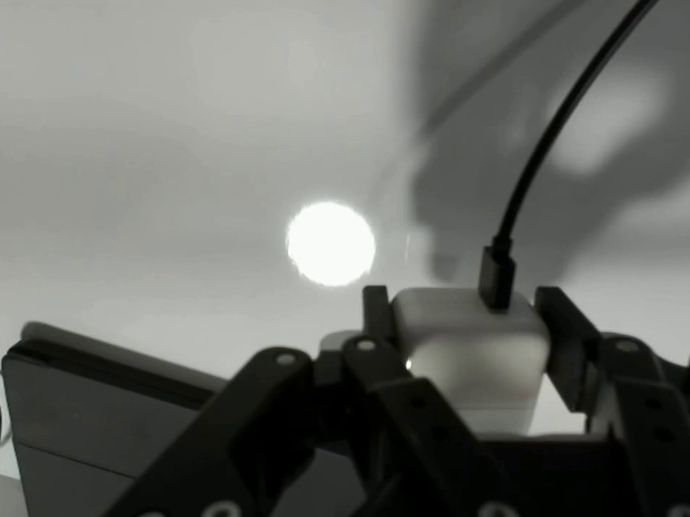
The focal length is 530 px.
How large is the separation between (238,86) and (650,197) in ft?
0.48

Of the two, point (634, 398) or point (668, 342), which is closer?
point (634, 398)

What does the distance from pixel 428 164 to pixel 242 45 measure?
7.4 cm

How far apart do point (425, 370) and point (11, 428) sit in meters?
0.29

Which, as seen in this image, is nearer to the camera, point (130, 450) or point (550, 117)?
point (550, 117)

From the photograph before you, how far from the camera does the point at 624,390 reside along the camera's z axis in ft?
0.32

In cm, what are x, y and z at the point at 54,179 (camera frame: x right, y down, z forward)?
(-11.9, -3.2, 22.3)

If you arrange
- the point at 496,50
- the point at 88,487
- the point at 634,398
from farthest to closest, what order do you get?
the point at 88,487, the point at 496,50, the point at 634,398

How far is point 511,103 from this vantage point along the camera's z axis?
0.17 metres

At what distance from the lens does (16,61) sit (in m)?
0.20

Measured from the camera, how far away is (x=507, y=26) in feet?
0.51

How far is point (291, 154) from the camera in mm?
193

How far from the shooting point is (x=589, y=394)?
0.420 feet

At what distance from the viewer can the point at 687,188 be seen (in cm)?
16.8

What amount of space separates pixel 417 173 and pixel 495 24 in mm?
53

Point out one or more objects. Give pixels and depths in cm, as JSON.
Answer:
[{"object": "white charger", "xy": [477, 363], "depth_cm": 14.1}]

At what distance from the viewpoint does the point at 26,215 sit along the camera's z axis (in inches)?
9.27

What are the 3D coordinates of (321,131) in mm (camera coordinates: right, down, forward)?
(-8, -45, 186)
